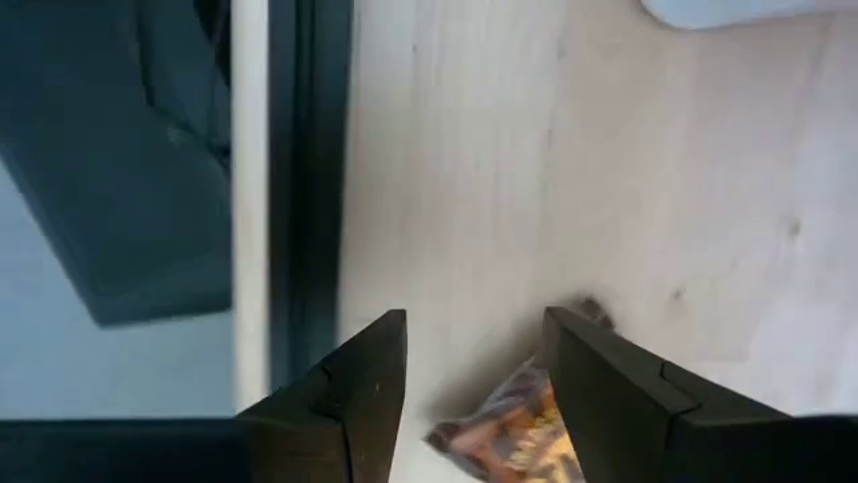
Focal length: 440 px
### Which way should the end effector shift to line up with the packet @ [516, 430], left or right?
Right.

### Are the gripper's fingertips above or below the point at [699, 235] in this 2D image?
Below.

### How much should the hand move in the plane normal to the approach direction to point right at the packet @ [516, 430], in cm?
1.9 centimeters right; 5.5 centimeters down.

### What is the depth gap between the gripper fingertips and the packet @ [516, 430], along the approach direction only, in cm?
About 2.2 centimeters.

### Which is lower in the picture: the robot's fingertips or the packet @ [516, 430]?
The packet @ [516, 430].

